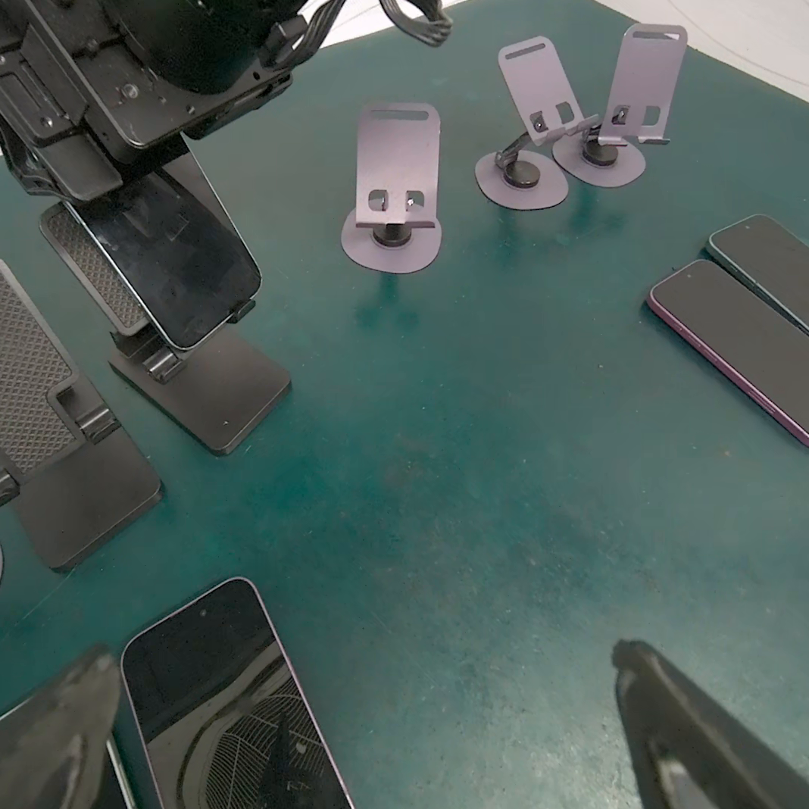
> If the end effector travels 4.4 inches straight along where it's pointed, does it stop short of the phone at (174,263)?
yes
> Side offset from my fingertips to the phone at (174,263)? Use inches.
3.9 left
